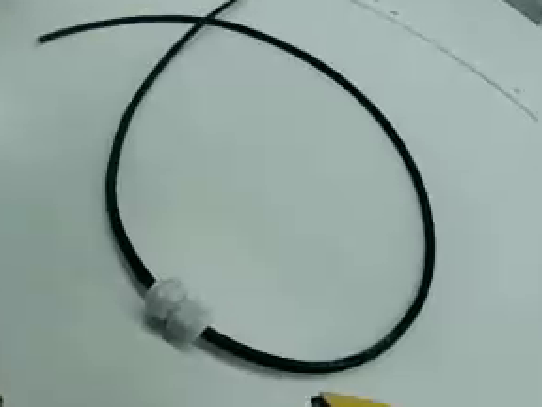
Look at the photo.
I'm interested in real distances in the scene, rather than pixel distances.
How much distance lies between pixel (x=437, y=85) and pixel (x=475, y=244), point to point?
18.9 centimeters
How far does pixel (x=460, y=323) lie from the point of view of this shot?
21.6 centimeters
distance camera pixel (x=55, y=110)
24.8 centimeters
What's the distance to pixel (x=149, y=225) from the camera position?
20.9 centimeters
